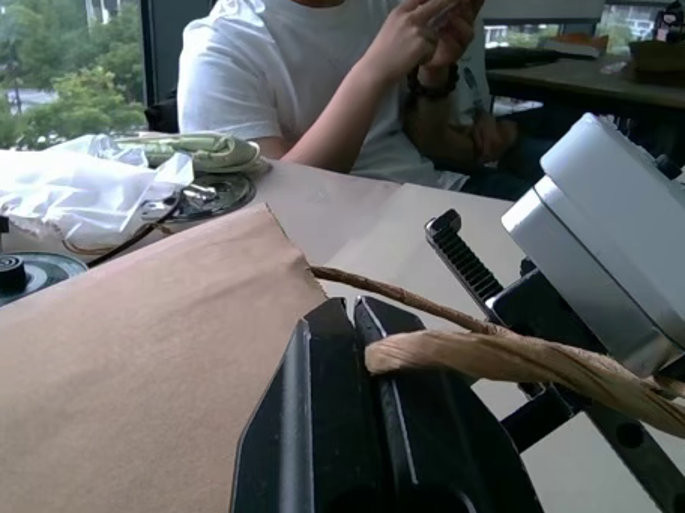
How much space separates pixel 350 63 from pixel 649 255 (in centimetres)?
84.9

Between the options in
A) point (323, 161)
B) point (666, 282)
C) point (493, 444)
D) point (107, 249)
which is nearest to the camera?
point (493, 444)

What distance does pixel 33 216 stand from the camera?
0.505 meters

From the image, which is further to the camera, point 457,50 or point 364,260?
point 457,50

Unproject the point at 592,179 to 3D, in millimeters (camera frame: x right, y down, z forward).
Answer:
(48, -15, 118)

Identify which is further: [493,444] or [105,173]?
[105,173]

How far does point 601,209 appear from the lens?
0.116 metres

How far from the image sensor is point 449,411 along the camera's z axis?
65mm

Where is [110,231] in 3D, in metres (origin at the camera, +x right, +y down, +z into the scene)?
(-0.205, -0.022, 0.514)

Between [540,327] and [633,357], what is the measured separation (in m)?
0.019

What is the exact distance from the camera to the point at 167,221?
0.573 metres

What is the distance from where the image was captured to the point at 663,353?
115 millimetres

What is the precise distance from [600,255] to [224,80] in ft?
2.575

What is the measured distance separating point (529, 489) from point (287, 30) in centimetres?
88.6

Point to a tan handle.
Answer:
(528,365)

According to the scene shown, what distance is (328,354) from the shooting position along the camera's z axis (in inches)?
2.82

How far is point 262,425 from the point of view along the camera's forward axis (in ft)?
0.215

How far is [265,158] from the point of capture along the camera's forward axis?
2.633 ft
